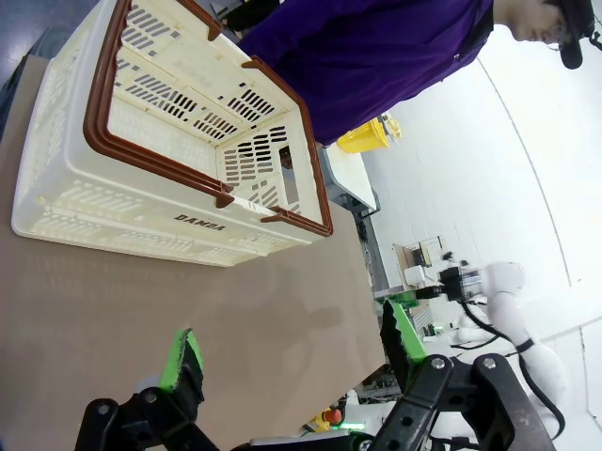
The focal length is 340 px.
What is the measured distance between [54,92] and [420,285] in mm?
2713

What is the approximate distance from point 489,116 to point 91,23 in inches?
194.99

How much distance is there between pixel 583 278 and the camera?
10.713 ft

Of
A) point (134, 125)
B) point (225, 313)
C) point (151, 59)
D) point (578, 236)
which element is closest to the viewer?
point (151, 59)

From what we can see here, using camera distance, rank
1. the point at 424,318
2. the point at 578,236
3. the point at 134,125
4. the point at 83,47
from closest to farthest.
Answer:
the point at 83,47
the point at 134,125
the point at 424,318
the point at 578,236

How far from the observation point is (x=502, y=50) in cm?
392.6

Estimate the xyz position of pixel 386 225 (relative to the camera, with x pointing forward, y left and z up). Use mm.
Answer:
(4820, -1195, 108)

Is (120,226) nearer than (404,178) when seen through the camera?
Yes

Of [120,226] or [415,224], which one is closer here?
[120,226]

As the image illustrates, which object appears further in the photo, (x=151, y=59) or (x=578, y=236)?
(x=578, y=236)

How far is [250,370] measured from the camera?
55.2cm

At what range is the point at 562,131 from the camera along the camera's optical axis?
11.458ft

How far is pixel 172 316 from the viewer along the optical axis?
0.447m

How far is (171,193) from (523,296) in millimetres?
4607

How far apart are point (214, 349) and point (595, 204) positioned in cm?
480.2

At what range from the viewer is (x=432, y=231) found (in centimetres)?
445.2

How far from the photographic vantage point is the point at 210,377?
46.6 centimetres

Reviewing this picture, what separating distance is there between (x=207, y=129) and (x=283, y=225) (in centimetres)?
29.2

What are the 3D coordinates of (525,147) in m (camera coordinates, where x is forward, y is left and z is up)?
(3.794, -2.977, 1.148)

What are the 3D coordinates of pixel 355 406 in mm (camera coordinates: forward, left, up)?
(1053, -177, -595)

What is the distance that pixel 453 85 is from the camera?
4353 mm

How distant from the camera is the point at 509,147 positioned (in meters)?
3.920

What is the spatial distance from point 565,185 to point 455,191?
157.9 centimetres
